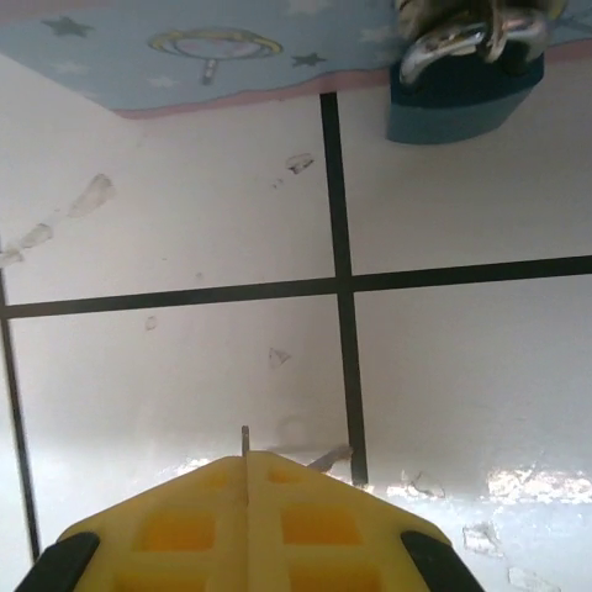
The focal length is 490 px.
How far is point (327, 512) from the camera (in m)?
0.07
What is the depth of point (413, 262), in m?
0.11
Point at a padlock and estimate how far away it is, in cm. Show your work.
Location: (452, 95)
Opposite edges: (391, 68), (541, 78)
Span in pixels = √((541 - 391)² + (78 - 68)²) = 150 px
Actual span ≈ 2.4 cm
Distance from the camera = focal length · actual span / span in pixels = 490 · 2.4 / 150 = 7.8 cm
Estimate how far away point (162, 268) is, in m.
0.13
